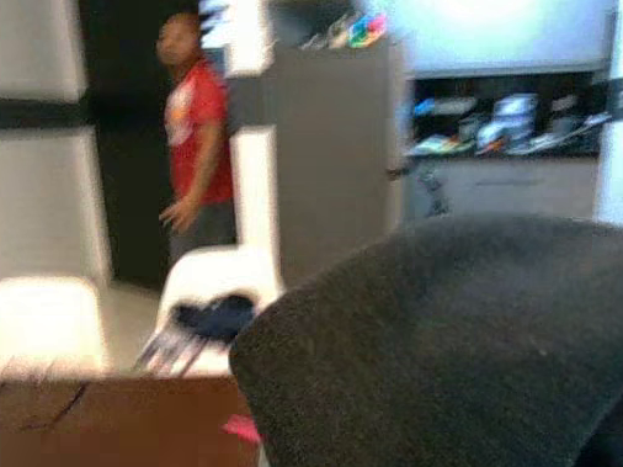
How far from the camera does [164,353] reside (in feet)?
3.668

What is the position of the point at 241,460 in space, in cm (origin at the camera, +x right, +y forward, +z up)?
(-8.4, 59.6, -27.3)

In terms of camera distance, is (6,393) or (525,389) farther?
(6,393)

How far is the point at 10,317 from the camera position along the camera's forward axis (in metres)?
0.988

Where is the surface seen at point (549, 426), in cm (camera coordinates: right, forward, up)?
(4.1, 8.4, -3.3)

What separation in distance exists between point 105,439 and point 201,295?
0.606m

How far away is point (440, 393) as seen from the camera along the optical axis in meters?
0.092

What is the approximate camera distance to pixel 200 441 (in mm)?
638

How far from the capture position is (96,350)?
0.948m

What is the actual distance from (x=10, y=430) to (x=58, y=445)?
0.091m

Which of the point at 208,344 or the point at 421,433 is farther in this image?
the point at 208,344

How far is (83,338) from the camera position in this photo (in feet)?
3.165

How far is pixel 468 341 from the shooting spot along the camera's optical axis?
0.099m

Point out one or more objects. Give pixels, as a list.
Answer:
- person [192, 133]

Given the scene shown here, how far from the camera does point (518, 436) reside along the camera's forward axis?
8.5 centimetres

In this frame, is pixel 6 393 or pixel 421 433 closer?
pixel 421 433

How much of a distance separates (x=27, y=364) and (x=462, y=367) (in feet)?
3.468

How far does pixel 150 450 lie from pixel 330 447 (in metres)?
0.608
